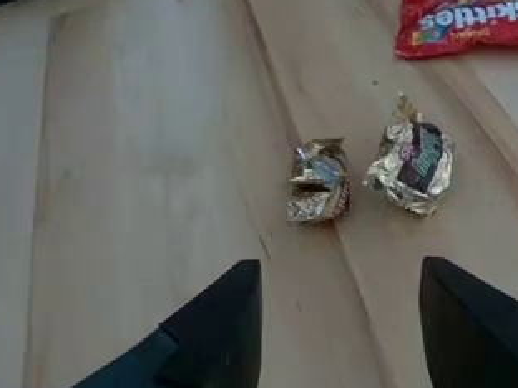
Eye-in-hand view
### If you cut the photo in half but wanted to keep the gold-and-dark wrapper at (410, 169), which half would you throw away, left or right?
left

### Using clock directions with 12 straight ahead, is the gold-and-dark wrapper nearer 9 o'clock or 3 o'clock for someone in front of the camera facing it?
9 o'clock

### A vertical line starts at the photo's centre and slides sideways. To cross the red candy packet at (474, 5) before reaching a side edge, which way should it slide, left or right?
right

